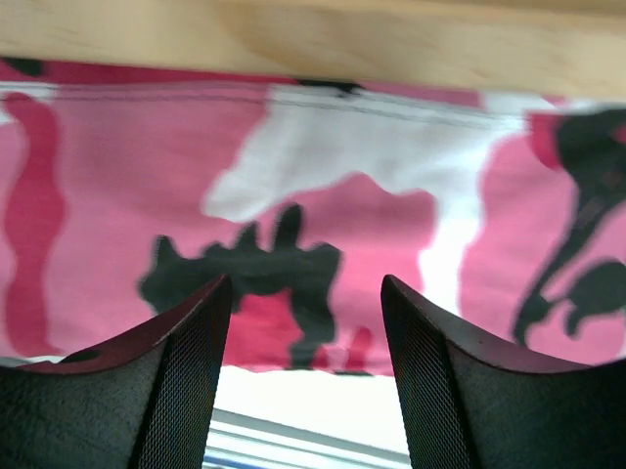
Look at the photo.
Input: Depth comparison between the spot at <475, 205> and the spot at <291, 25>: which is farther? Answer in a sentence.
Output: Between the spot at <291, 25> and the spot at <475, 205>, the one that lies farther from the camera is the spot at <475, 205>.
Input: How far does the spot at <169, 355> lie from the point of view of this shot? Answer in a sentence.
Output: Along the camera's viewing axis, the spot at <169, 355> is 8.4 centimeters out.
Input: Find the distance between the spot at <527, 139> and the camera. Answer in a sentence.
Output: From the viewpoint of this photo, the spot at <527, 139> is 15.2 centimeters away.
